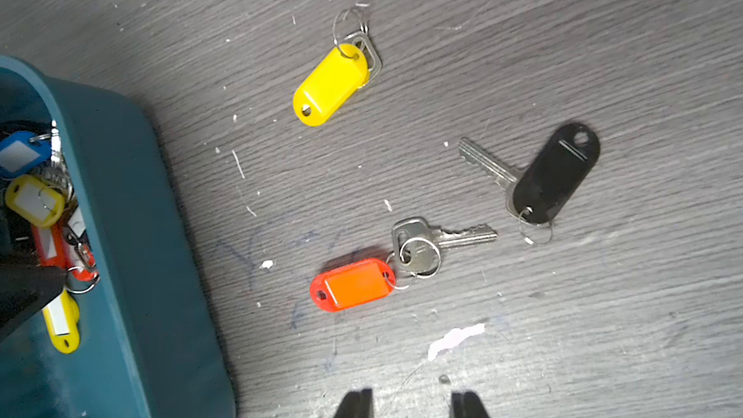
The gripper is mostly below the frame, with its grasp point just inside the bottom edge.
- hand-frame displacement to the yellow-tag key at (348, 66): left: 4.1 cm, then up: 3.0 cm, then forward: 15.8 cm
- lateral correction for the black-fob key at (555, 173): right
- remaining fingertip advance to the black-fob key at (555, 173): 11.6 cm
